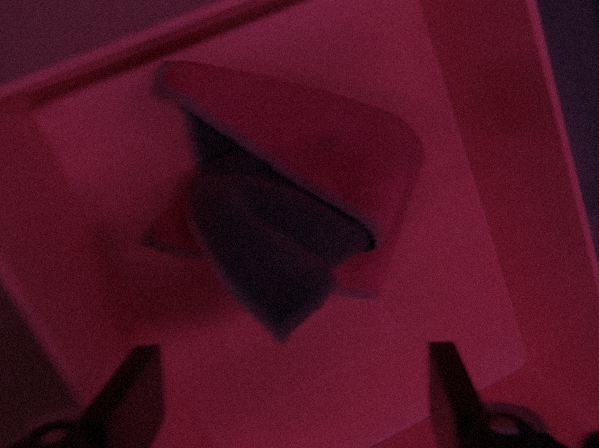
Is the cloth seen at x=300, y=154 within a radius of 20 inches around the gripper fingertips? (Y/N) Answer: Y
